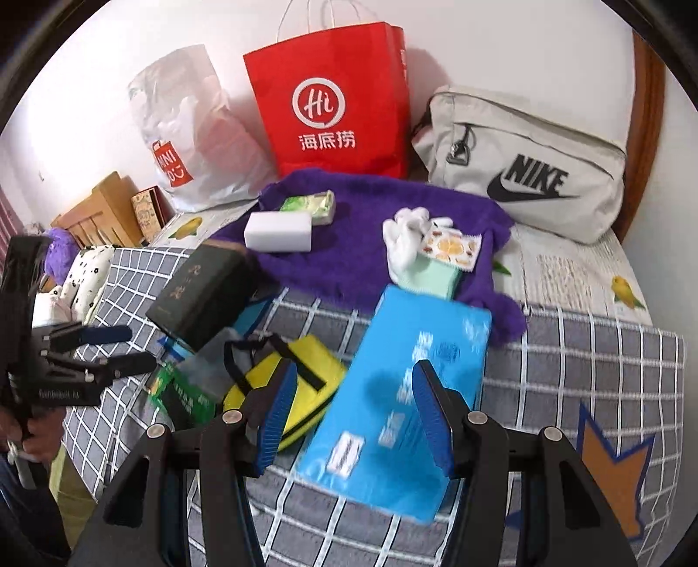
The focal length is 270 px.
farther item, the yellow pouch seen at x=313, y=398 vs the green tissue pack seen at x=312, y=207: The green tissue pack
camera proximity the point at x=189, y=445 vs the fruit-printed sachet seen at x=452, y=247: The point at x=189, y=445
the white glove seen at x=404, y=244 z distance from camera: 0.271 metres
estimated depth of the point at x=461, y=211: 0.328 metres
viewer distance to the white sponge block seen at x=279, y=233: 0.299 metres
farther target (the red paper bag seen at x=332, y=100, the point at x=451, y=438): The red paper bag seen at x=332, y=100
